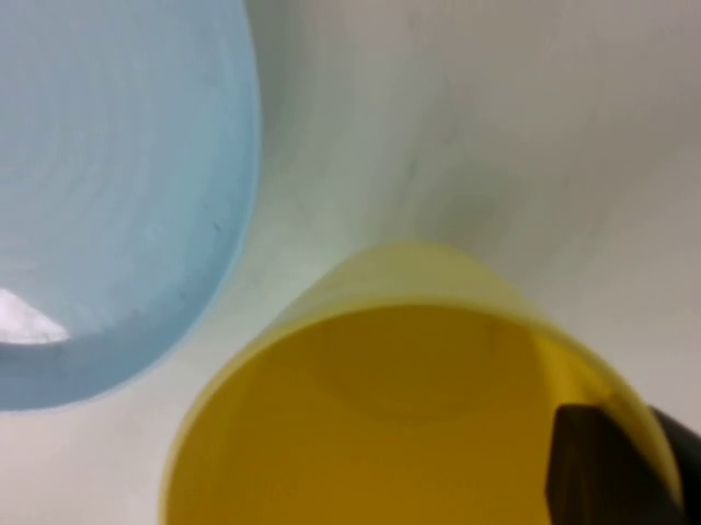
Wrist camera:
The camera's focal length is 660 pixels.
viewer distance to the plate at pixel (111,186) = 8.8 inches.
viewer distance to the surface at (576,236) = 8.1 inches.
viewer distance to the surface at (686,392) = 8.5 inches.
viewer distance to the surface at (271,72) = 8.0 inches.
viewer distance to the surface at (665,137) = 7.5 inches.
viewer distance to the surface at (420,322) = 8.3 inches.
